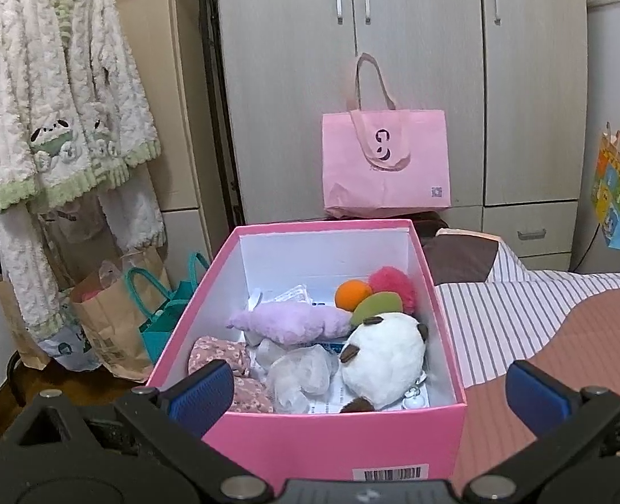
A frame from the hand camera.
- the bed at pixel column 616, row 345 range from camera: 380 millimeters.
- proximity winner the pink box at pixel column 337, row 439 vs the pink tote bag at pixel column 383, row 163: The pink box.
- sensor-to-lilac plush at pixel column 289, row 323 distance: 369 millimeters.
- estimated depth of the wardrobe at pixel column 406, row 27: 984 millimeters.
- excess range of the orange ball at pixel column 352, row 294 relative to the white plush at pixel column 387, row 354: 99 millimeters.
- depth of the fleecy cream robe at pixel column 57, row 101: 835 millimeters.
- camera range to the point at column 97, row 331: 1100 millimeters.
